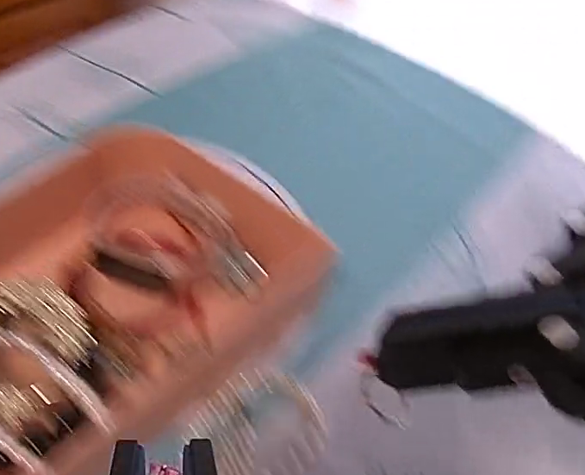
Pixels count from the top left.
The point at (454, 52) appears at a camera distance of 0.54 meters.
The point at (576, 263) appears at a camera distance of 0.13 meters.
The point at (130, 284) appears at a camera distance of 0.24 meters.
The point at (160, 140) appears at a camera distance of 0.26 meters.
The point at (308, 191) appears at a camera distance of 0.31 meters.
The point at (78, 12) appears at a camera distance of 0.87 meters.
